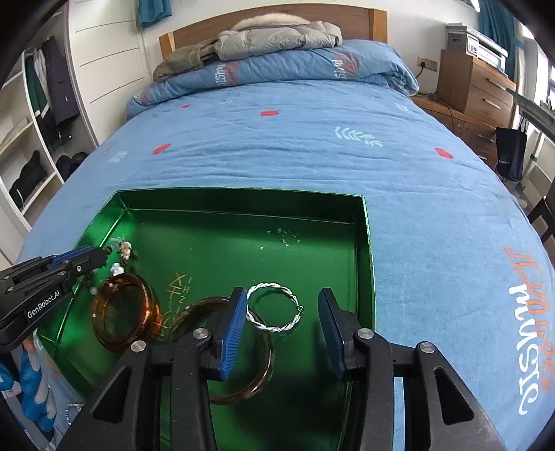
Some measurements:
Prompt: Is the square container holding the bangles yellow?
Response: No, it's green.

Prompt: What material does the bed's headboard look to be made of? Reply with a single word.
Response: Wood

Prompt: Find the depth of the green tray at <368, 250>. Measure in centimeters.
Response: ~13.9 cm

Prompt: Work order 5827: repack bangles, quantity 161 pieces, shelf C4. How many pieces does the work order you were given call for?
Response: The work order calls for 161 pieces.

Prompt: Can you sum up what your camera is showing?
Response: Black gripper fingers are held over a green tray with bangles and small trinkets in it, resting on a bed with blue bedding in a bedroom.

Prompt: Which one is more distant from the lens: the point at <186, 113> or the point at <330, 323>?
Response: the point at <186, 113>

